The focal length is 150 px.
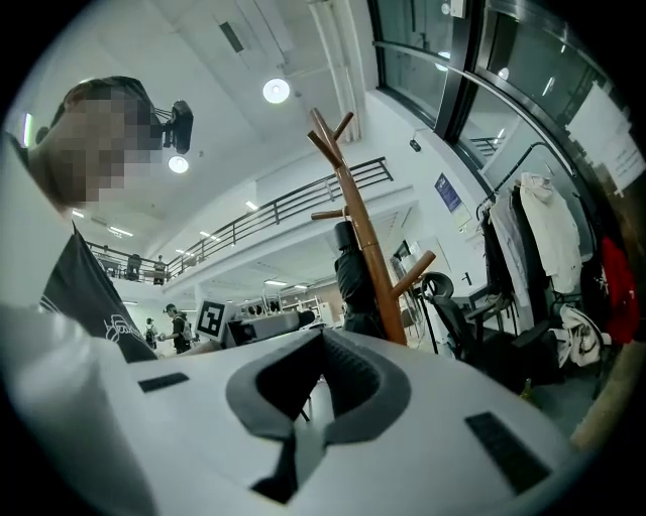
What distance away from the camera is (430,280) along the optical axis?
2.477 ft

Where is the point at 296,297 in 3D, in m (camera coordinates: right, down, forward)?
(-1.122, 1.752, 6.154)

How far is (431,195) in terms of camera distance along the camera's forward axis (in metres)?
1.83

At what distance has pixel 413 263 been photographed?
8.226ft

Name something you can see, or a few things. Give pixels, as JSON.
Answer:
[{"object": "white hanging garment", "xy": [550, 233]}]

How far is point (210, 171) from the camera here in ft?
11.87

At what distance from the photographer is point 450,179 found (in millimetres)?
1326

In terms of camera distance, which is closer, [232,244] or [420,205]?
[420,205]

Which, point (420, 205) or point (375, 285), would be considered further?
point (420, 205)

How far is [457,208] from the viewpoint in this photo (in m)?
1.40

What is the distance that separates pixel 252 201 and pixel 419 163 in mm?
4664

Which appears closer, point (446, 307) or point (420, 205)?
point (446, 307)

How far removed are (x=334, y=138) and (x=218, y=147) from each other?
480.4 cm

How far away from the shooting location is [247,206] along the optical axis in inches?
186.53

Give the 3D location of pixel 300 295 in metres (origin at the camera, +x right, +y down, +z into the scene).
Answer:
(-0.946, 1.653, 6.119)

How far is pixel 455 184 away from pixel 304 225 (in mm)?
2325

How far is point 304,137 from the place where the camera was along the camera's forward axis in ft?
11.63

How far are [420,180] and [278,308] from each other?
3638 mm
